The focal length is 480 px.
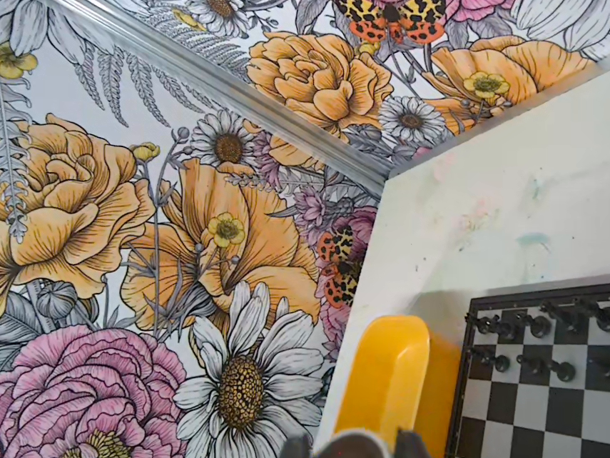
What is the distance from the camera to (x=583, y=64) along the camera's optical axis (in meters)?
0.581

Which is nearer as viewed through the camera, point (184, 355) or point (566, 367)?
point (566, 367)

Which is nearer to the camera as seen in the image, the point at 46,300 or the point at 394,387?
the point at 394,387

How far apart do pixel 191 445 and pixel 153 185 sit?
15.59 inches

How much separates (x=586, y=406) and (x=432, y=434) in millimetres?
171

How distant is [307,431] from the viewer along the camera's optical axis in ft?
2.890

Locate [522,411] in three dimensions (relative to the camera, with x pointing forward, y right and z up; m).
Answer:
(0.442, 0.205, -0.158)

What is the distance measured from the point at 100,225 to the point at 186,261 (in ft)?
0.474

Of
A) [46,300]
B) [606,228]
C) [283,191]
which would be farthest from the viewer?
[283,191]

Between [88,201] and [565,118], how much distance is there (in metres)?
0.712

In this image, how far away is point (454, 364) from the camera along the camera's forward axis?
53.7 cm

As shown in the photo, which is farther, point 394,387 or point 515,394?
point 394,387

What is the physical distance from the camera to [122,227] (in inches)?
32.02

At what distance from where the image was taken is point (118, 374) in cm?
78.4

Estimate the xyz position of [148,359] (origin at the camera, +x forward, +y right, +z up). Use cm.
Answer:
(80.2, -24.0, -18.7)

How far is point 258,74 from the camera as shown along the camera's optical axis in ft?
2.842

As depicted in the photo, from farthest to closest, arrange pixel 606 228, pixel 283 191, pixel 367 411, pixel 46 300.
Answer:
pixel 283 191 → pixel 46 300 → pixel 367 411 → pixel 606 228

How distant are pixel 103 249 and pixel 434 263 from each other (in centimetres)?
51.8

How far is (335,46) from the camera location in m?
0.728

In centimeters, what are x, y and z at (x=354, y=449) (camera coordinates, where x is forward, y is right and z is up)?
(8.7, 0.9, -3.6)

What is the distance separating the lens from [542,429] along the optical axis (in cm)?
41.9

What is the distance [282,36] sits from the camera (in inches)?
29.62

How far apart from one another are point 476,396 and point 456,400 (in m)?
0.030
